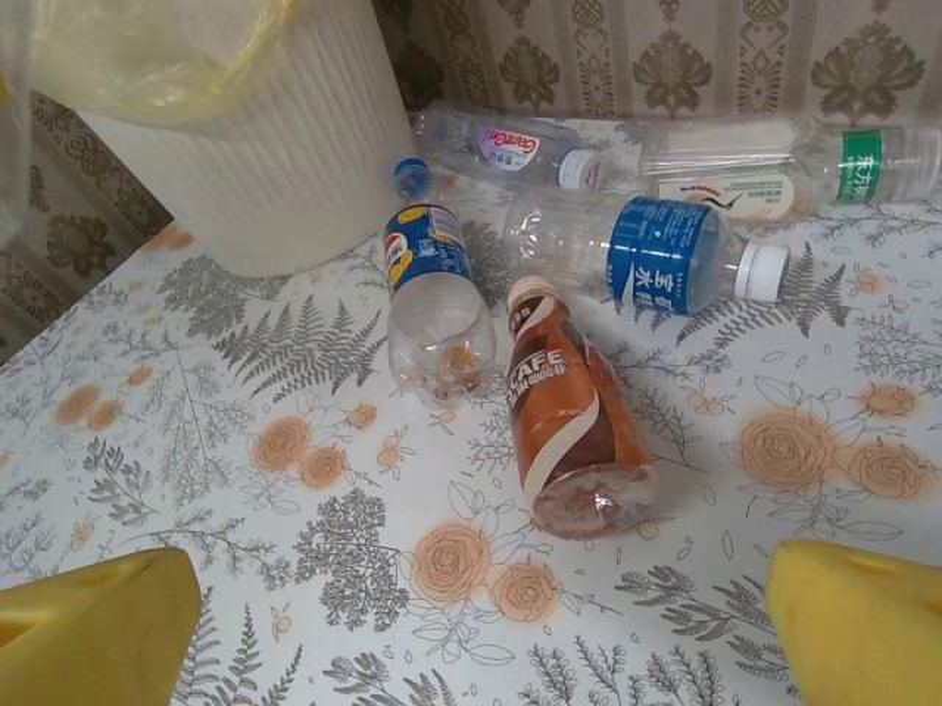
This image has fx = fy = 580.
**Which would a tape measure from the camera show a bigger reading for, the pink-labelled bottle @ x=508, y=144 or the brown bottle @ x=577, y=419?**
the pink-labelled bottle

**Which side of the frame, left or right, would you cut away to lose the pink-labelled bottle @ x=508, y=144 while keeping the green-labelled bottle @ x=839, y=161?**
left

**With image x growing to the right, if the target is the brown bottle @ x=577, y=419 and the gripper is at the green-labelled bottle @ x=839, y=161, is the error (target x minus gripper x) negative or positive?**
negative

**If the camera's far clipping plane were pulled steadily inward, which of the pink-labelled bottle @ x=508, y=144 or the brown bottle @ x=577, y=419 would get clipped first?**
the pink-labelled bottle

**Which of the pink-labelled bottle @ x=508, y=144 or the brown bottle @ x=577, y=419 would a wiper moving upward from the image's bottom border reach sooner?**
the brown bottle

